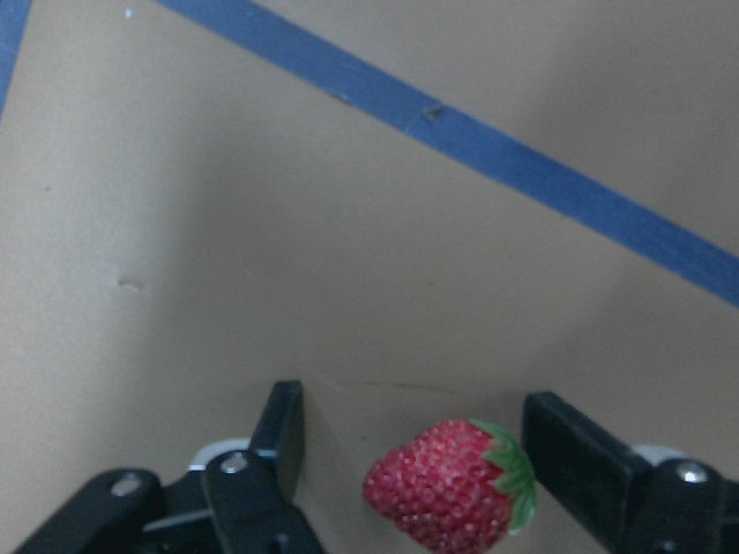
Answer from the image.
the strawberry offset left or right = 0.007 m to the right
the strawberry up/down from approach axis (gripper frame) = 0.001 m down
